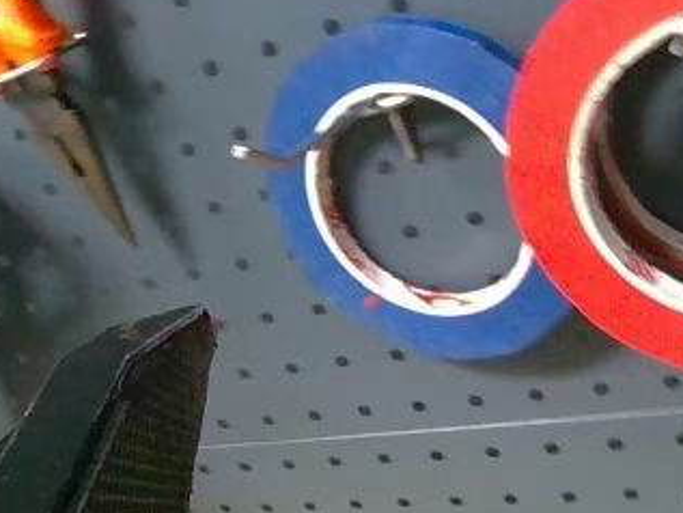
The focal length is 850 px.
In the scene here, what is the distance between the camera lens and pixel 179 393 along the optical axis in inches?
3.55

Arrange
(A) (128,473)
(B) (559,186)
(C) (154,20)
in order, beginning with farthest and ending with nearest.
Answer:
(C) (154,20)
(B) (559,186)
(A) (128,473)

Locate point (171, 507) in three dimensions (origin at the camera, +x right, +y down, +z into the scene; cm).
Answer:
(-1.7, 2.5, 8.6)

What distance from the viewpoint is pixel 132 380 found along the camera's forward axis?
0.253 ft

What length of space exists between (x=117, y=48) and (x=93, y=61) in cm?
1.1

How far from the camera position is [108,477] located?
7.0cm

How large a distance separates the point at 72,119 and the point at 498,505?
8.42 inches

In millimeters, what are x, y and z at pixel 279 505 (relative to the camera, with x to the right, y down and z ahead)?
(-28, 112, 380)

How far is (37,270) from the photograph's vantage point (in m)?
0.35

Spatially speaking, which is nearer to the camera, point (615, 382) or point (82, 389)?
point (82, 389)

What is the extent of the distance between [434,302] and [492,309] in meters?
0.02

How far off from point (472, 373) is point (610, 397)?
4.9cm

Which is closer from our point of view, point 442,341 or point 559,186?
point 559,186

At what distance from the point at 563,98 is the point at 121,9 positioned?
5.94 inches

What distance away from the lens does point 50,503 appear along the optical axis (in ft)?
0.21

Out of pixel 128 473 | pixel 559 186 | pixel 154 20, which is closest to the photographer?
pixel 128 473

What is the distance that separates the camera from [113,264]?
33.7cm

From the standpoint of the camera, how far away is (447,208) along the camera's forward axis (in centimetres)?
27.3

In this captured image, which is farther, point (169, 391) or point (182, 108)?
point (182, 108)

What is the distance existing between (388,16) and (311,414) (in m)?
0.17

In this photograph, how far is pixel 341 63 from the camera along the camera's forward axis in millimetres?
251

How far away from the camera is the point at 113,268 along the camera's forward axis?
338mm

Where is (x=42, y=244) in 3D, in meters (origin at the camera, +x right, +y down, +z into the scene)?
(-0.119, -0.004, 0.345)
